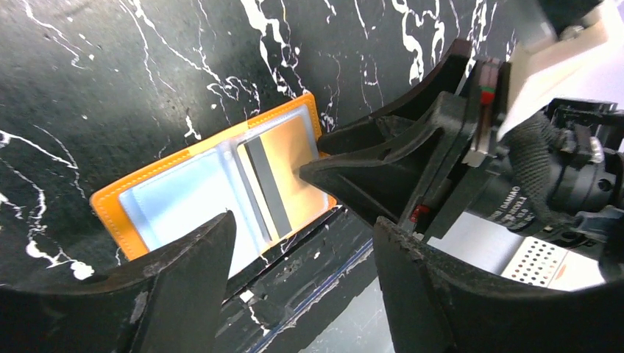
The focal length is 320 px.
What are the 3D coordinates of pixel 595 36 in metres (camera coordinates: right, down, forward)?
(0.096, -0.048, 0.105)

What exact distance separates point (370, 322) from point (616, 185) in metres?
0.320

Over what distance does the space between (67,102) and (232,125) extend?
0.088m

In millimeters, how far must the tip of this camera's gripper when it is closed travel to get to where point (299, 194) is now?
103

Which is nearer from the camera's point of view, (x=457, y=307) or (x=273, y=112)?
(x=457, y=307)

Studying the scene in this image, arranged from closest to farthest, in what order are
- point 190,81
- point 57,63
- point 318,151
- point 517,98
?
point 517,98 < point 57,63 < point 190,81 < point 318,151

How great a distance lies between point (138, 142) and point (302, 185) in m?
0.120

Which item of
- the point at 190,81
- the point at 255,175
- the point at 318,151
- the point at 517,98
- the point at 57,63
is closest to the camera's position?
the point at 517,98

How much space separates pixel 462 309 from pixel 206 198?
0.173 metres

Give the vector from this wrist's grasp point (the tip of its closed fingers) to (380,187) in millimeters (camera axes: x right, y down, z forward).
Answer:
(47, -13, 41)

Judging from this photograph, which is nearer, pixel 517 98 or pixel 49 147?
pixel 517 98

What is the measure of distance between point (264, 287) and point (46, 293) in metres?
0.243

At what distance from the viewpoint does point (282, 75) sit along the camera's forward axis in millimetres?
220

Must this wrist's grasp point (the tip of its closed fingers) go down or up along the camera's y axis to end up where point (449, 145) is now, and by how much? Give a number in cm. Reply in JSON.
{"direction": "up", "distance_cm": 3.2}

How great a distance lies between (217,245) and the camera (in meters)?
0.118

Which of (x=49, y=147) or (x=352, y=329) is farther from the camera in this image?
(x=352, y=329)

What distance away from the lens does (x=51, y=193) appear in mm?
158

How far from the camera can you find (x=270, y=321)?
0.289 metres

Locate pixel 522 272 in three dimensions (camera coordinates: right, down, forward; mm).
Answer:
(469, 201, 681)

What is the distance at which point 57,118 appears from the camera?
151mm

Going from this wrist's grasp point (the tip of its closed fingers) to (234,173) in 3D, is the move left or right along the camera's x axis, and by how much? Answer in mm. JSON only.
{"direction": "left", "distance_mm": 46}

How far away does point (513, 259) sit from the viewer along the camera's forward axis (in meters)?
0.698

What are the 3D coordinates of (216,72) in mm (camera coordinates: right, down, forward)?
(-54, -65, 192)

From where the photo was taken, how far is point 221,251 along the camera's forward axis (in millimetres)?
125

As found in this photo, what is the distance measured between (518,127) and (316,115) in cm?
13.6

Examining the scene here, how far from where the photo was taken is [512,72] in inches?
5.39

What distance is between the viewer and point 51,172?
0.156 m
